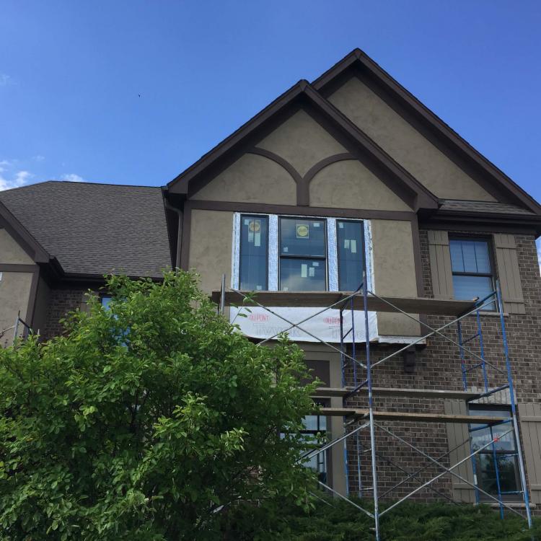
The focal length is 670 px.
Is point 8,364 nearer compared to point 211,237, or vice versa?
point 8,364

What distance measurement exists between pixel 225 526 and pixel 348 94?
974 centimetres

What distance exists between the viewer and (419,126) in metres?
14.5

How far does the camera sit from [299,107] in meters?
13.5

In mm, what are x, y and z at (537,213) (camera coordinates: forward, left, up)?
(13289, -5283, 1137)

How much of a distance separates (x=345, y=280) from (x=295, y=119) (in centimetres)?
350

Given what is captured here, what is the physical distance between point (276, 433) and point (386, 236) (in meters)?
5.99

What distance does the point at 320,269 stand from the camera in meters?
12.4

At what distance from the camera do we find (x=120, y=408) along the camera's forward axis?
7281 mm

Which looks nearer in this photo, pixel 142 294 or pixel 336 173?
pixel 142 294

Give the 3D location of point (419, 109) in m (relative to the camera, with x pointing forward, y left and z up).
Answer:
(14.27, -3.17, 3.43)

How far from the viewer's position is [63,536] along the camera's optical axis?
6.32 metres

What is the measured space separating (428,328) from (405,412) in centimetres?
148

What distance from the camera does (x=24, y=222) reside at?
17.9 meters

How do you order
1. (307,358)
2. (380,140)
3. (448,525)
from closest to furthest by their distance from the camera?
(448,525), (307,358), (380,140)

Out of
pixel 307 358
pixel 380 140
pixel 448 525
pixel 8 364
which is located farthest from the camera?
pixel 380 140

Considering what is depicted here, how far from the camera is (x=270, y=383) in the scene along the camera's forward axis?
24.3ft

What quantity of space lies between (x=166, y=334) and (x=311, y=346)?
4600mm

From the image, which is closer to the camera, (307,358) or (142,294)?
(142,294)

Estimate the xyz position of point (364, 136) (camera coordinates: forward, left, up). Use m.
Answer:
(12.95, -1.82, 2.59)

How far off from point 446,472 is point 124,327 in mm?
6321

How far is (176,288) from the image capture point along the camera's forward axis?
27.2 ft

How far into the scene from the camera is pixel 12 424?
6957 millimetres
